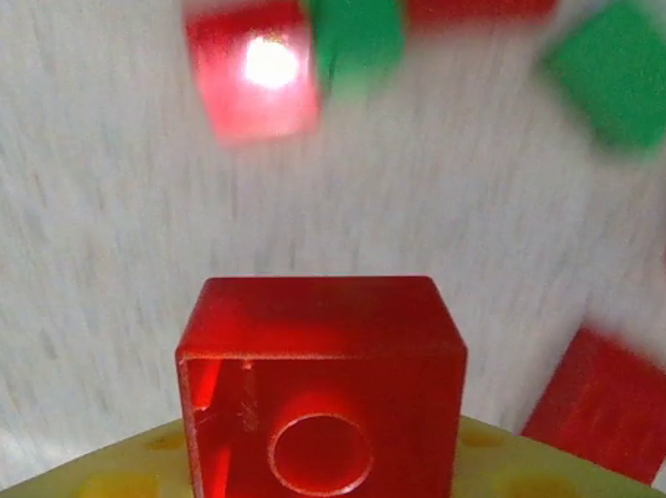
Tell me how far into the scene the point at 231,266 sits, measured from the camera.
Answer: The distance between the camera and the point at 231,266 comes out to 7.0 inches.
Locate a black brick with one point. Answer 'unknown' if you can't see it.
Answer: unknown
